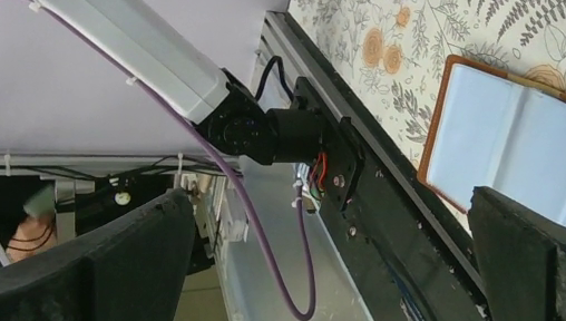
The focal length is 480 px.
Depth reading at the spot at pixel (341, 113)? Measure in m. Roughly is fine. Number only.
0.53

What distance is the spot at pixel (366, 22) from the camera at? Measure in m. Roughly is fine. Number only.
0.48

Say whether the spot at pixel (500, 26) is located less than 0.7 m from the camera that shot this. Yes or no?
yes

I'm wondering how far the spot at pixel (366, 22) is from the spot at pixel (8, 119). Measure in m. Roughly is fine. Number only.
0.59

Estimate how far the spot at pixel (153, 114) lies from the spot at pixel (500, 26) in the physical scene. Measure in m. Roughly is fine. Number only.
0.65

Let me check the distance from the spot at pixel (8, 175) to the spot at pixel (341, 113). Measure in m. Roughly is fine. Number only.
0.58

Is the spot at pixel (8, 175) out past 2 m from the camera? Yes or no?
no

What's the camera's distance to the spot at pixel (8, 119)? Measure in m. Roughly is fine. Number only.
0.78

